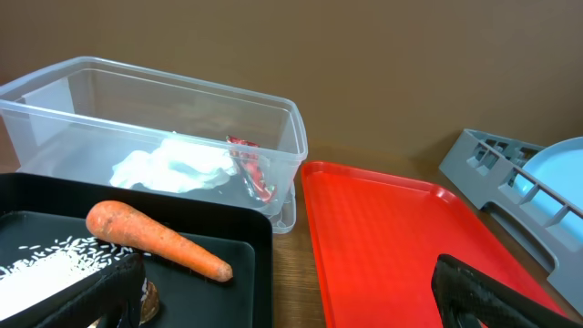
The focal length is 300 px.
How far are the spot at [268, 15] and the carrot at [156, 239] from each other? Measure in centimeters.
Best guess: 41.9 cm.
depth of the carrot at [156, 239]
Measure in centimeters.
27.1 cm.
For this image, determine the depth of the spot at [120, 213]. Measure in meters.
Somewhere near 0.273 m.
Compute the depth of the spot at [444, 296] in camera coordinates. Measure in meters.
About 0.089 m.
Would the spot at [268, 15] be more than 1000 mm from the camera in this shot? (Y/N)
N.
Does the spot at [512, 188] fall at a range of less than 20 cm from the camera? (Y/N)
N.
